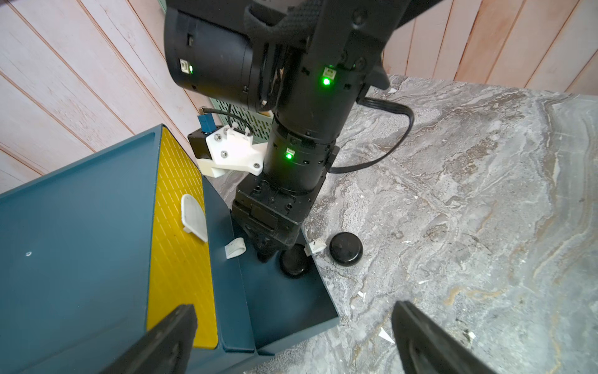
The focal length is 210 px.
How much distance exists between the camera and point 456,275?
27.3 cm

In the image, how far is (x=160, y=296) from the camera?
0.377ft

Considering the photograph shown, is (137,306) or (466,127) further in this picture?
(466,127)

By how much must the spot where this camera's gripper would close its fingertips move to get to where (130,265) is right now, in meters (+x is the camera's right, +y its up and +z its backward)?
(-0.094, 0.011, -0.025)

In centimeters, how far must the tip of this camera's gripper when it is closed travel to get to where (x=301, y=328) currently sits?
20.1

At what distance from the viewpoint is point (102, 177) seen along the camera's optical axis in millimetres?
179

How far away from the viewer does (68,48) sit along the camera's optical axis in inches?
12.79

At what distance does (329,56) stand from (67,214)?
0.711ft

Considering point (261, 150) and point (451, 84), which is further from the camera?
point (451, 84)

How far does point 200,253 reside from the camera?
0.580 feet

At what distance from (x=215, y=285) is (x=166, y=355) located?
0.369 ft

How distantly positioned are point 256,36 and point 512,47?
60.4cm

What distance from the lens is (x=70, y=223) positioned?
0.155 metres

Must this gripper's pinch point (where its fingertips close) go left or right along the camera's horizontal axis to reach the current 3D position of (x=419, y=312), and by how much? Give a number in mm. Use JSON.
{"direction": "right", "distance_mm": 49}

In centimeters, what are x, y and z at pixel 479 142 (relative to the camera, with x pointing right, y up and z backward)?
(33.5, 8.2, -37.6)

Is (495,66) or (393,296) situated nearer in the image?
(393,296)

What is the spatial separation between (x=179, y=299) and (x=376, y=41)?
16.9cm

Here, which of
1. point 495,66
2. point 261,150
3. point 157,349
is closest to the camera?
point 157,349

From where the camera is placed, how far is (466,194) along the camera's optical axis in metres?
0.328

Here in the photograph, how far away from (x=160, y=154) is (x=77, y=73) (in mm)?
322

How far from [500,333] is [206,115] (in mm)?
382

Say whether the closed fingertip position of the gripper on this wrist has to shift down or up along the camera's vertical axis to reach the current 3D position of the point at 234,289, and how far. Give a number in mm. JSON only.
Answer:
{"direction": "down", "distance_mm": 45}

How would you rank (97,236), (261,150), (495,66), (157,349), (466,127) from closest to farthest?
(157,349), (97,236), (261,150), (466,127), (495,66)

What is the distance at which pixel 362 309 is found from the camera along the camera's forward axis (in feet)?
0.901

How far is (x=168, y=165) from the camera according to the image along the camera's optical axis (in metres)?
0.187

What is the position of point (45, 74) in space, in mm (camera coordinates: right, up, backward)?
(-374, 166, -316)

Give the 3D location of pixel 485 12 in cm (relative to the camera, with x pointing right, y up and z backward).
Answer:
(38.8, 33.8, -42.4)
